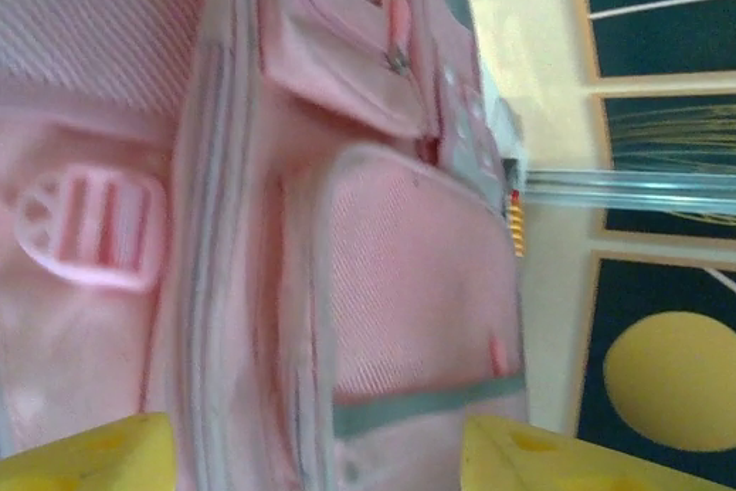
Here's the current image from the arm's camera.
- the pink plastic buckle at column 90, row 220_width: 42 millimeters.
- the pink plastic buckle at column 90, row 220 depth: 159 millimeters.
- the bag depth value: 167 millimeters.
- distance the bag at column 221, row 180 to the pink plastic buckle at column 90, row 220: 39 millimeters.
